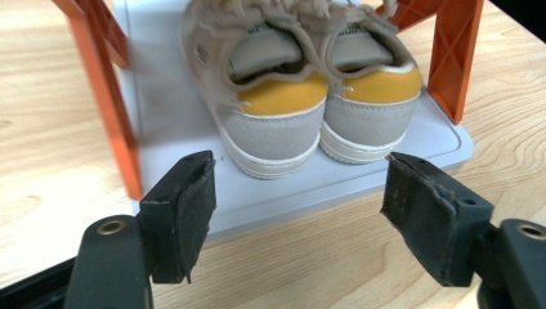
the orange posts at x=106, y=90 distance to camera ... 13 cm
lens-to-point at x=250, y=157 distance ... 16 cm
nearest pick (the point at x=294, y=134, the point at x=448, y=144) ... The point at x=294, y=134
